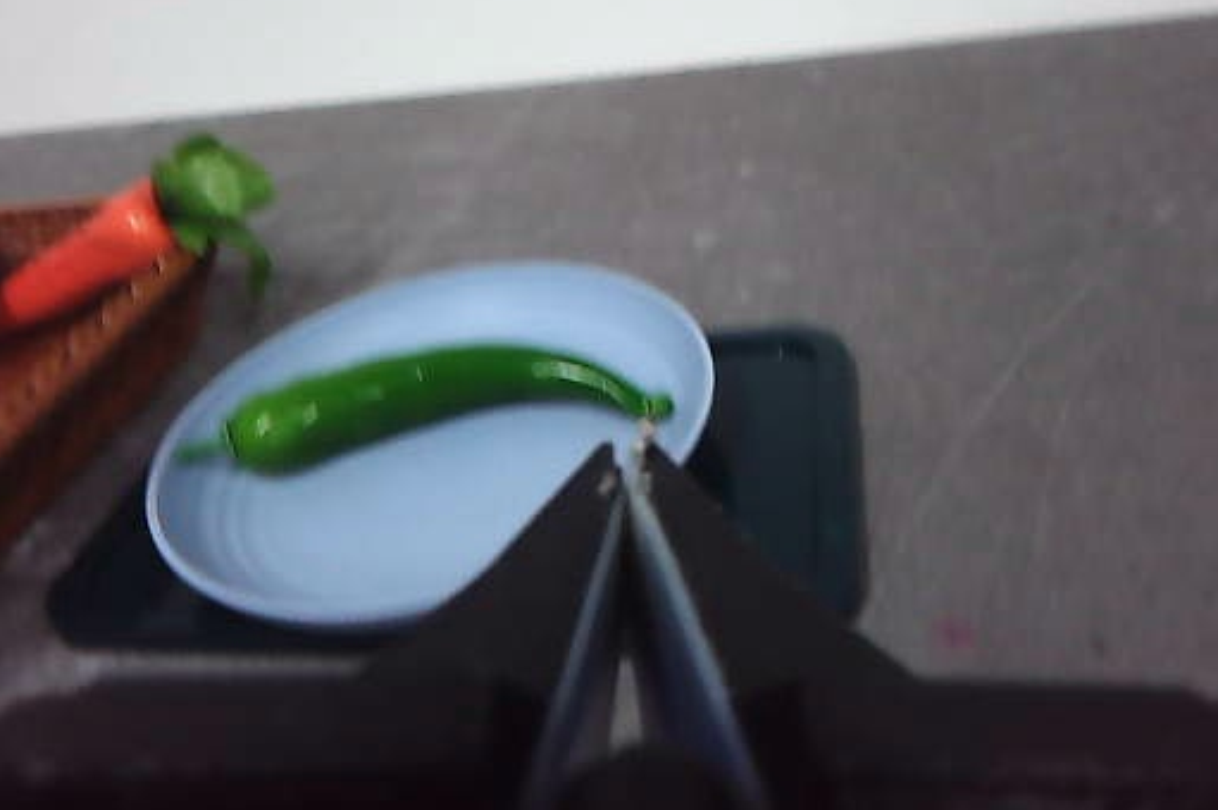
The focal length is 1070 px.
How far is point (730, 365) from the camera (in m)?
0.43
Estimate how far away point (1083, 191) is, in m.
0.51
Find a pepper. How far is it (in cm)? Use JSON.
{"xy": [287, 427], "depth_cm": 38.8}
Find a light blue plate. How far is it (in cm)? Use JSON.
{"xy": [365, 539], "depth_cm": 36.5}
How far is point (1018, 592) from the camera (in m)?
0.31
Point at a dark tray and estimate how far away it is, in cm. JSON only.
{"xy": [780, 451], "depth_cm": 37.7}
